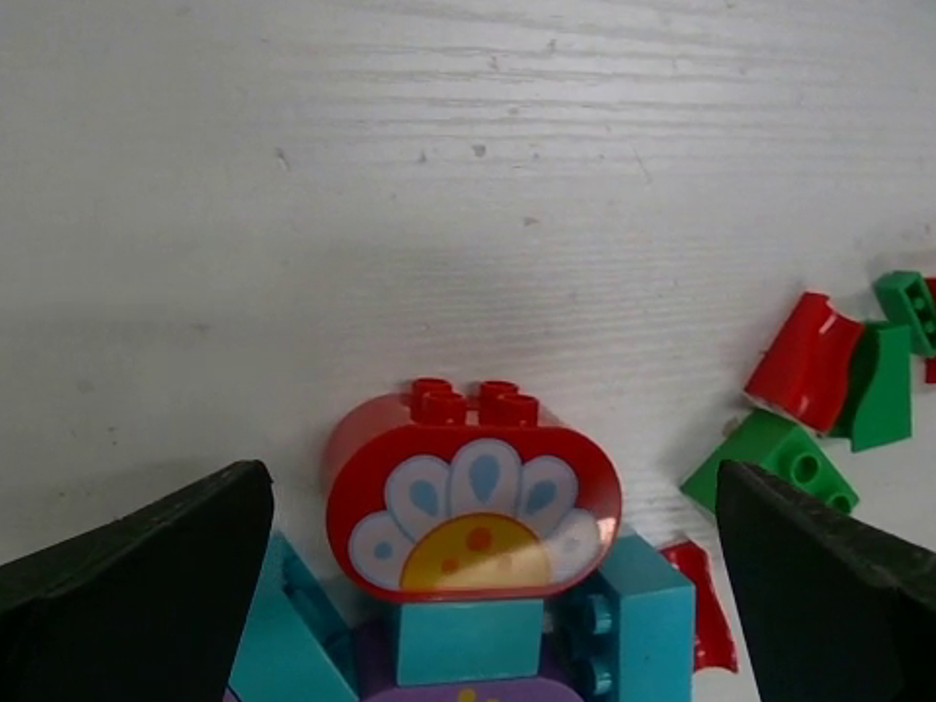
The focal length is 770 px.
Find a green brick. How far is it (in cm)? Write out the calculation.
Position in the image: (874, 421)
Endpoints: (871, 323), (871, 446)
Apparent span = 446 - 323 = 123 px
Physical span: about 3.3 cm
Distance = focal length * physical span / apparent span = 770 * 3.3 / 123 = 20.7 cm
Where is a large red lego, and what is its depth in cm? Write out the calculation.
Position in the image: (800, 378)
Endpoints: (774, 338), (846, 377)
Apparent span = sqrt((846 - 774)^2 + (377 - 338)^2) = 82 px
Physical span: about 2.1 cm
Distance = focal length * physical span / apparent span = 770 * 2.1 / 82 = 19.7 cm
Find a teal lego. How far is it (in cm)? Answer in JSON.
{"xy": [626, 622], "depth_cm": 17.5}
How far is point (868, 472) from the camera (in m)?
0.224
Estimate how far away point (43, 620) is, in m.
0.081
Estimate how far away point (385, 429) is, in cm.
15.2
